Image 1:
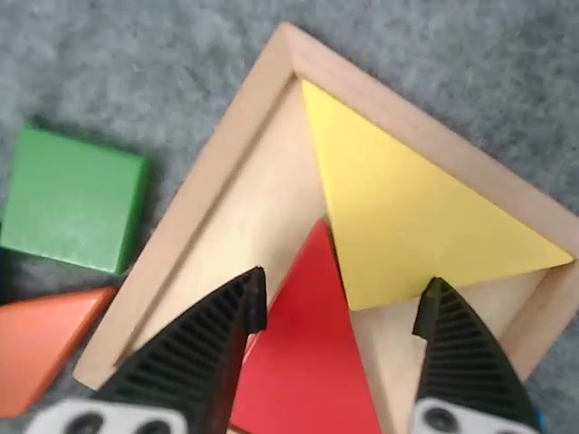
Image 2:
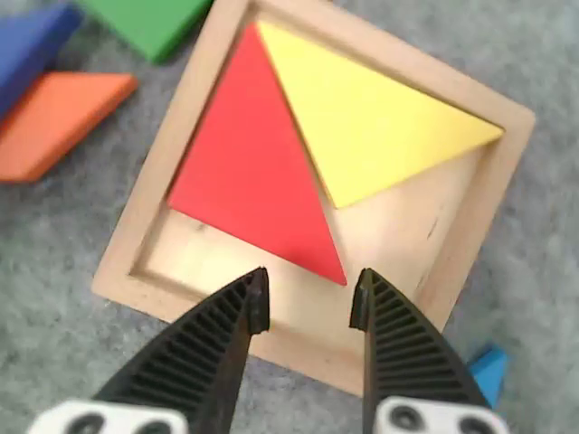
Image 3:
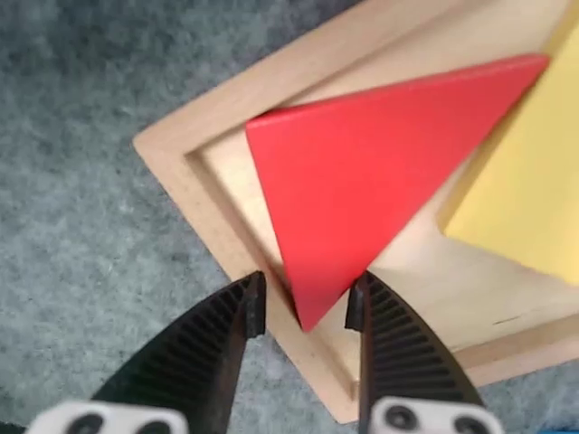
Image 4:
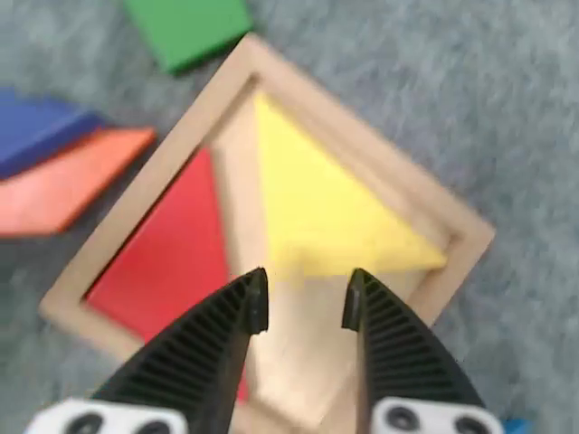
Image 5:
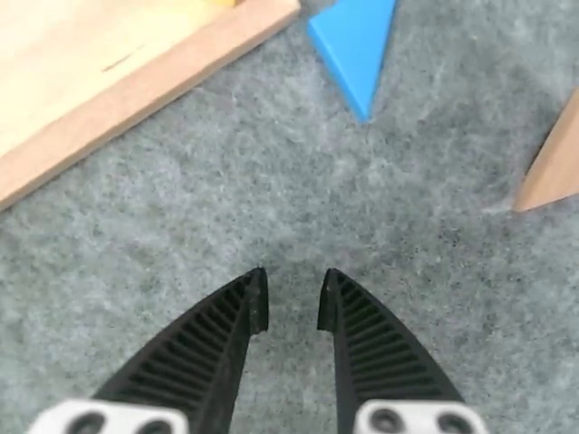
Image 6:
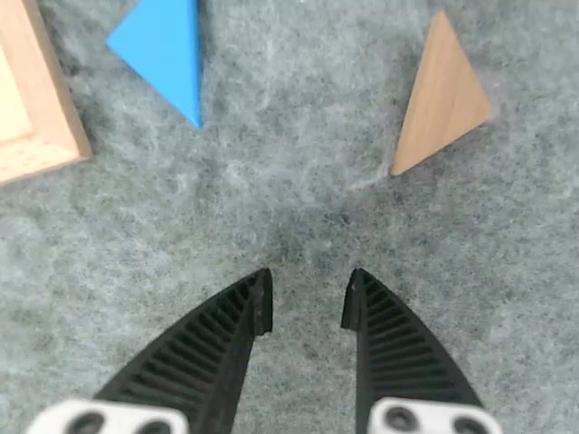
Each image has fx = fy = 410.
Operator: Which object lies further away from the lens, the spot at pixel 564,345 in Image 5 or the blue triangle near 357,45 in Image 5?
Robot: the spot at pixel 564,345 in Image 5
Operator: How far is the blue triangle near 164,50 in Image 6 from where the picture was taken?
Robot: 4.6 inches
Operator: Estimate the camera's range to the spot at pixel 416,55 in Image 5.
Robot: 5.4 inches
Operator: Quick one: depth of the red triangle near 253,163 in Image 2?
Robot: 5.8 inches
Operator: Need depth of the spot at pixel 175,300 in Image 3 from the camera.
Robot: 5.3 inches
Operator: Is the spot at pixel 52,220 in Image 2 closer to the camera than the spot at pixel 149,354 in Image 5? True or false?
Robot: false
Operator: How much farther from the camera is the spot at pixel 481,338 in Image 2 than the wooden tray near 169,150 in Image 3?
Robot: 2.6 inches
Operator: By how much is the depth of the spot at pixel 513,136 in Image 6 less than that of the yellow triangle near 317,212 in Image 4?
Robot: 1.1 inches
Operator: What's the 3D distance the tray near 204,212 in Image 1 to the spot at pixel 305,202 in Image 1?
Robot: 1.2 inches
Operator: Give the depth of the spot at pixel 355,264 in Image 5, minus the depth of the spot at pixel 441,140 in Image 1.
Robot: 0.8 inches
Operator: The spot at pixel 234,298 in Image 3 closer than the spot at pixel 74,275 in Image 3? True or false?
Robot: true
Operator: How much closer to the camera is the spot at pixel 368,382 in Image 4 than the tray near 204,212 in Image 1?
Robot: 1.6 inches
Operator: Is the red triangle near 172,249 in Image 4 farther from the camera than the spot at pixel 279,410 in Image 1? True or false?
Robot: true
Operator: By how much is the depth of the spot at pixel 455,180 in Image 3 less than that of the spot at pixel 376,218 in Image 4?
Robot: 2.0 inches
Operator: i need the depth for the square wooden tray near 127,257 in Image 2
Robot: 5.7 inches
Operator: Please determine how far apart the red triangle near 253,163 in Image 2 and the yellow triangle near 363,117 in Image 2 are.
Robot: 1.7 inches
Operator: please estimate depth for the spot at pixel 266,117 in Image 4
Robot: 6.3 inches
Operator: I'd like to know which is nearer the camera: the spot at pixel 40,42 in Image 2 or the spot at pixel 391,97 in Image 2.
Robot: the spot at pixel 40,42 in Image 2
